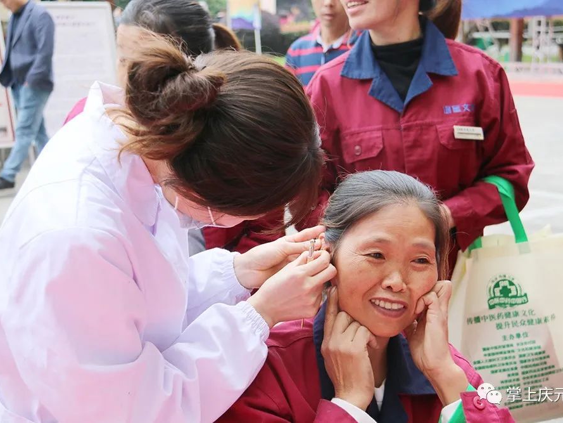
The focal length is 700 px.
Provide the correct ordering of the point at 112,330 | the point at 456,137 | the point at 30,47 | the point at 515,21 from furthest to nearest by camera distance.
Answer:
the point at 515,21 > the point at 30,47 > the point at 456,137 > the point at 112,330

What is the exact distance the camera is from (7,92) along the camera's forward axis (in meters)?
7.74

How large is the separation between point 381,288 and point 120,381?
2.07ft

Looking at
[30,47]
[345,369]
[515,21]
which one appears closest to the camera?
[345,369]

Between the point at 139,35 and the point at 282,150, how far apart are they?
2.64 feet

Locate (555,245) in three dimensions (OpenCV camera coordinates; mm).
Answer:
(860, 108, 2211)

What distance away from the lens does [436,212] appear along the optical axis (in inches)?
65.6

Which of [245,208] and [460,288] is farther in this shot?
[460,288]

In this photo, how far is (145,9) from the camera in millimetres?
2177

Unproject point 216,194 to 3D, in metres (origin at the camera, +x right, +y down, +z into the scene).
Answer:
(-0.12, -0.03, 1.27)

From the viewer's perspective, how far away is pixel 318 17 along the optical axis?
3.45 metres

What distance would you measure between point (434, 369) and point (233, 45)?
1.49 m

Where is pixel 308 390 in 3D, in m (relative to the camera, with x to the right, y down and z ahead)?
(0.06, 0.40, 1.55)

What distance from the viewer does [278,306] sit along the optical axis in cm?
143

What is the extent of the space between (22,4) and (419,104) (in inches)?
209

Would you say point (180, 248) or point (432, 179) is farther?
point (432, 179)

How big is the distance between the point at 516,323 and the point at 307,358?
944 mm

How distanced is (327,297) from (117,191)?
56cm

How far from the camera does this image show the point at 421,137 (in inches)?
83.9

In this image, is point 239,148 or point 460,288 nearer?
point 239,148

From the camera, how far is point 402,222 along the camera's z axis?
1599 millimetres

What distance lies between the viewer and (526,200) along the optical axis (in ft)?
7.42

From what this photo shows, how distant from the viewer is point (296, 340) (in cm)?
160
